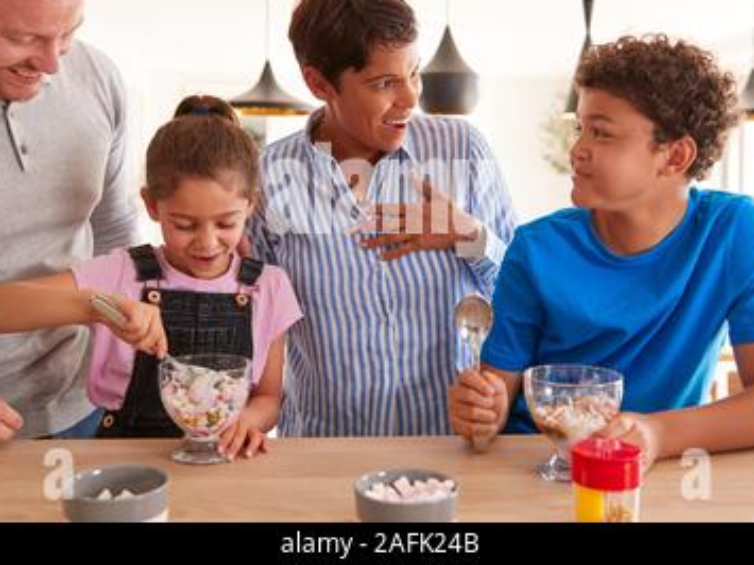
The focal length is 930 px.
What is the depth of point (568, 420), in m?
1.07
